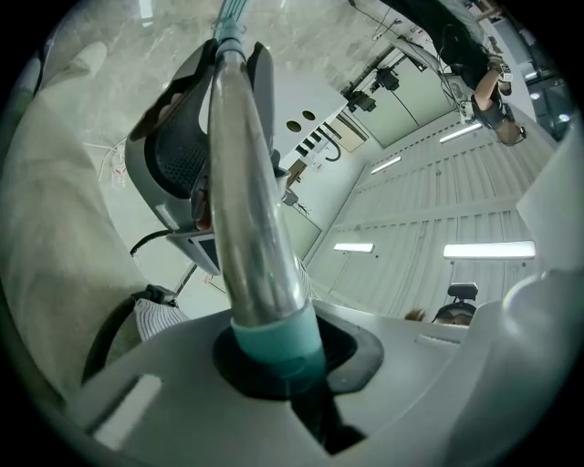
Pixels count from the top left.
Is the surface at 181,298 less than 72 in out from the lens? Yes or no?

no

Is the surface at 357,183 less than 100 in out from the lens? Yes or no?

no

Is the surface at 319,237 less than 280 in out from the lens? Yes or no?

yes

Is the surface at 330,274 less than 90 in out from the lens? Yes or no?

no

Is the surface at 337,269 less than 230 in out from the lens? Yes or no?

yes

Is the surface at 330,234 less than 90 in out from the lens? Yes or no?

no

